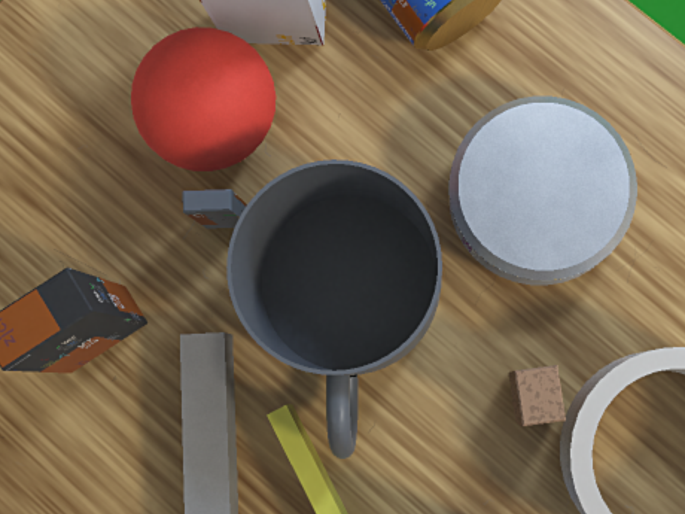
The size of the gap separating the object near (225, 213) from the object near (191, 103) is 0.013 m.
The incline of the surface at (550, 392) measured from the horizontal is 0 degrees.
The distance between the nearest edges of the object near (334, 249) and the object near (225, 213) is 0.011 m.
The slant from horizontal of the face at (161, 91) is 24 degrees.
